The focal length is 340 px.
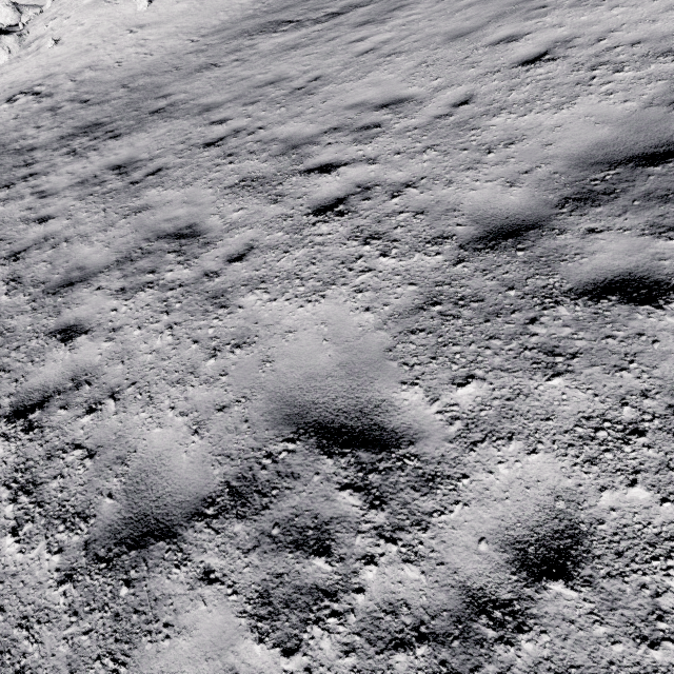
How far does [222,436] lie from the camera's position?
2.84 meters

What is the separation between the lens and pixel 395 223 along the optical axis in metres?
3.90

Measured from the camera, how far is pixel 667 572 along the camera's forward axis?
5.49ft

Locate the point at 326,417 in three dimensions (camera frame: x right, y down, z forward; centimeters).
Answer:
(-8, 65, 270)

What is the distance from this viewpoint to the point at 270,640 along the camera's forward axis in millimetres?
1964

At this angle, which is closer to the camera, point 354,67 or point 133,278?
point 133,278

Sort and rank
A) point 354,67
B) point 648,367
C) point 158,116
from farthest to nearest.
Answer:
point 158,116, point 354,67, point 648,367

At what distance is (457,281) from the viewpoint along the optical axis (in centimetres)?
315

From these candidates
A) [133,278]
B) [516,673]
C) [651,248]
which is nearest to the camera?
[516,673]

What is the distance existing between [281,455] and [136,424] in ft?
5.00

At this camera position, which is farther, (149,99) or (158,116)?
(149,99)

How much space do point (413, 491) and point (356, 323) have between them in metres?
1.53

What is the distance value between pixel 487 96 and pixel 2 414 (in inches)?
293

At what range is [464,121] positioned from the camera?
15.8ft

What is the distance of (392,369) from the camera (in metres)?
2.77

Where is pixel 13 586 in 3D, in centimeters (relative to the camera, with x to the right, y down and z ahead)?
(-243, 187, 253)

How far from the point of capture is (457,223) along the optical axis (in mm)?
3629

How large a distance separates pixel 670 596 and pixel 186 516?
9.42 feet

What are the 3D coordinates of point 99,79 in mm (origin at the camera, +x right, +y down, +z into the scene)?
(-9040, -9801, 12828)

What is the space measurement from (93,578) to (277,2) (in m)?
19.0

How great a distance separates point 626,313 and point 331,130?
527 centimetres

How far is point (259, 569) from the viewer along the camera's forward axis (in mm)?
2193
